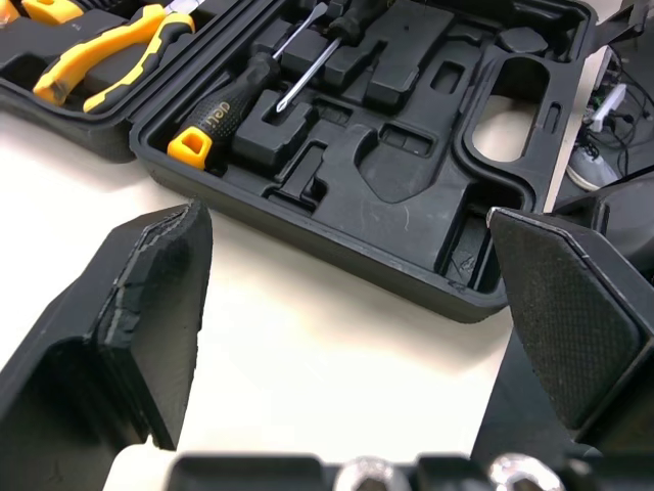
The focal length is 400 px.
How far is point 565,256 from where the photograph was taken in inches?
2.71

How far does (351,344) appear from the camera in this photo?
0.570ft

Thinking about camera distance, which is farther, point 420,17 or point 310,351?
point 420,17

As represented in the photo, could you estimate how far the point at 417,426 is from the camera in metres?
0.156

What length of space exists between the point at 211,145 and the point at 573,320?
17.1 centimetres

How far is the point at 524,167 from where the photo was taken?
7.40 inches

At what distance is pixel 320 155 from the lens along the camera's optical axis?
0.212m

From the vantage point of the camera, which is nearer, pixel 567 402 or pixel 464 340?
pixel 567 402

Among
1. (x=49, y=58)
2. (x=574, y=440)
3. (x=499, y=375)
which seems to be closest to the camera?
(x=574, y=440)

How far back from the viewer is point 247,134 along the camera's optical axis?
198 mm

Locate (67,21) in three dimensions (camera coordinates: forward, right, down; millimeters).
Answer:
(236, -154, -133)

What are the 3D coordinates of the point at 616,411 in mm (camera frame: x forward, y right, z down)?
(60, 44, 26)

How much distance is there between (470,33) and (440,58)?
0.032 meters

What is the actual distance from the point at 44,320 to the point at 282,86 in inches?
8.04

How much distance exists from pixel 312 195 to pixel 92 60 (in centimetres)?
14.8

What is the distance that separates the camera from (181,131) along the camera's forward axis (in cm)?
19.5

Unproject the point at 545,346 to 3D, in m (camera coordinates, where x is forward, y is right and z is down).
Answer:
(0.075, 0.041, 0.019)

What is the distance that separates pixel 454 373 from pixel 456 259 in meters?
0.050

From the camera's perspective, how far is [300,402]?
0.162 metres

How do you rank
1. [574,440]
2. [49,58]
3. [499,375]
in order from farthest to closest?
[49,58]
[499,375]
[574,440]

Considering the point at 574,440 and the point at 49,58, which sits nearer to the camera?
the point at 574,440

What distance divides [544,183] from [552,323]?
13.2 cm

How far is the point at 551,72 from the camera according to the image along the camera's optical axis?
22.0 cm
